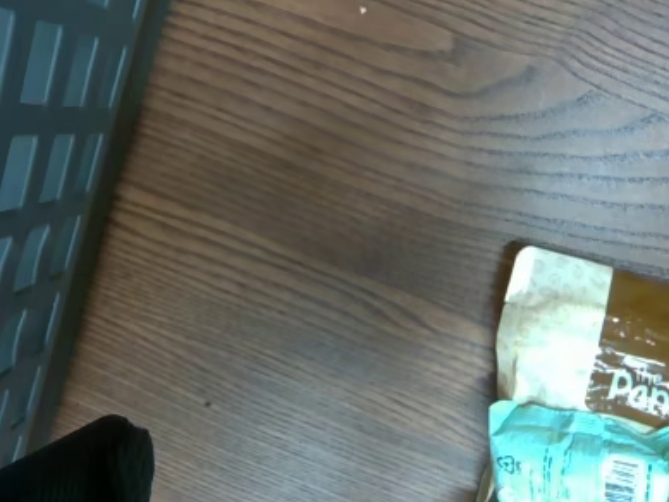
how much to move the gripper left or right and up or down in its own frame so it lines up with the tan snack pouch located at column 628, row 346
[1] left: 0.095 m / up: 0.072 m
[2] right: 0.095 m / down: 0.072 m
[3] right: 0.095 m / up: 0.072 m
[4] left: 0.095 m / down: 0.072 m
[2]

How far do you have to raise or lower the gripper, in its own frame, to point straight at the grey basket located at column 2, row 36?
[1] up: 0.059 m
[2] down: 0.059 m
[1]

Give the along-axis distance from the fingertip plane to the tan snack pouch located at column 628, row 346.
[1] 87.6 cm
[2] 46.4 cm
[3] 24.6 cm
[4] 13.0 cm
[4]

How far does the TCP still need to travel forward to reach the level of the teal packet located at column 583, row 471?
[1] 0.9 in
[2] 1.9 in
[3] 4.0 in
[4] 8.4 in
[3]

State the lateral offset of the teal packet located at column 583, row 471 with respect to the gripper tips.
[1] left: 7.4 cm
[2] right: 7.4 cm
[2]

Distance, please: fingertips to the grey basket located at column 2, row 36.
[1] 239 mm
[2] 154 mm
[2]

